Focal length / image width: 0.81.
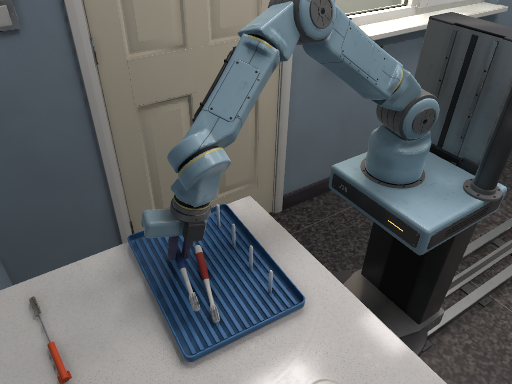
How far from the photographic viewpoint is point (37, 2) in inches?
49.15

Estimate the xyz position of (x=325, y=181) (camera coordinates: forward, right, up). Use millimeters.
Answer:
(2488, 413, 62)

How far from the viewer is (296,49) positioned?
1.877 meters

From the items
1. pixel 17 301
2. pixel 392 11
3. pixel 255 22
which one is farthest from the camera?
pixel 392 11

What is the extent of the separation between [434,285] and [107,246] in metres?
1.337

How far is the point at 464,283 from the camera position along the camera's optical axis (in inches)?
76.82

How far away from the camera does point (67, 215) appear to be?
166.9cm

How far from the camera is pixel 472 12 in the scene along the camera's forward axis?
2.396 m

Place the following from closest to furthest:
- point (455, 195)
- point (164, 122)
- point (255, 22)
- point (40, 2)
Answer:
1. point (255, 22)
2. point (455, 195)
3. point (40, 2)
4. point (164, 122)

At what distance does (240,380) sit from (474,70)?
0.897 metres

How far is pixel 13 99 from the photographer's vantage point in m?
1.347

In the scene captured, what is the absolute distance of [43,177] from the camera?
5.034 feet

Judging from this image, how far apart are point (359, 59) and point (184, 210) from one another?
452 mm

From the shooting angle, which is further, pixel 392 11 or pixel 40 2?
pixel 392 11

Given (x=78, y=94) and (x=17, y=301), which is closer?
(x=17, y=301)

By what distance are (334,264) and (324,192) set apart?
0.588 meters

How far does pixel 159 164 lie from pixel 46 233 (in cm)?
52.1

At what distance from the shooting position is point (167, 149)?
5.833ft

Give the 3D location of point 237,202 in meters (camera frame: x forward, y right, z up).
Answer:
(0.986, -0.044, -0.025)

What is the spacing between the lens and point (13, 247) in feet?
5.285

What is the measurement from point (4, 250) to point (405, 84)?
152.7 cm

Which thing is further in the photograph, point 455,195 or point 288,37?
point 455,195

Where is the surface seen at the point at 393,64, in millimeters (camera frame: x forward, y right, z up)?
(890, 292, 271)
